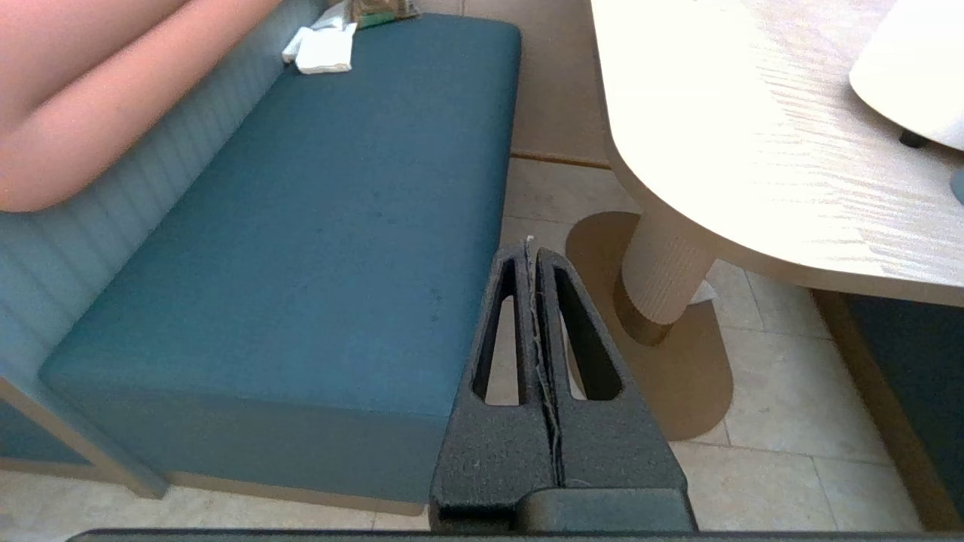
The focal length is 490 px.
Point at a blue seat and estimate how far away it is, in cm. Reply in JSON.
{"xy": [259, 358], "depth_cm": 60.9}
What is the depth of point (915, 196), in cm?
42.4
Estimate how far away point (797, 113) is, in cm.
50.9
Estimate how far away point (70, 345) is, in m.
0.614
